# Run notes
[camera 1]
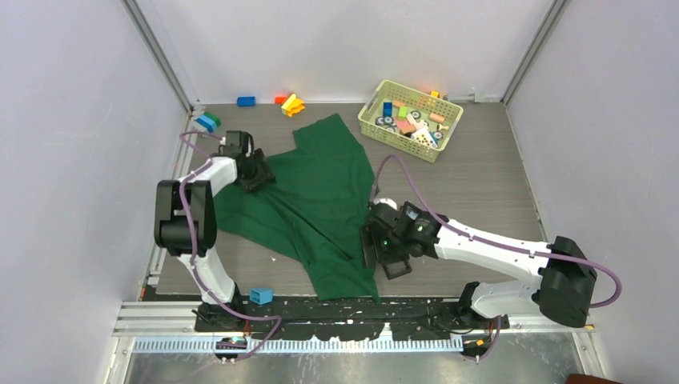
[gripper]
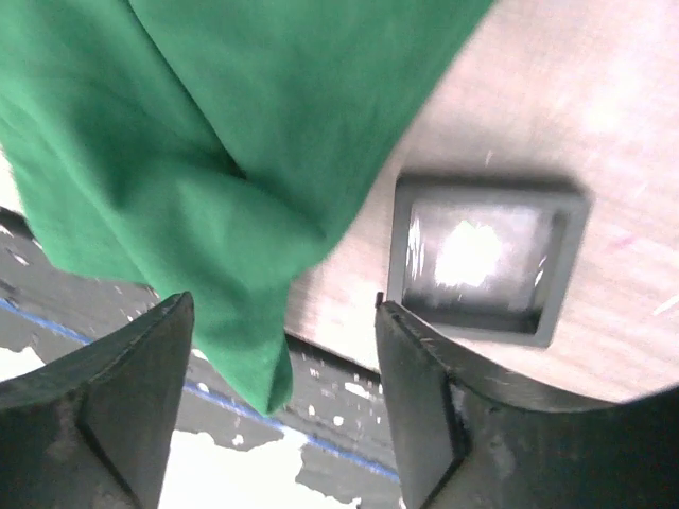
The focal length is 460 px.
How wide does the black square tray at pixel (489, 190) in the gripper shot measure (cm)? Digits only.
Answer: 6.8
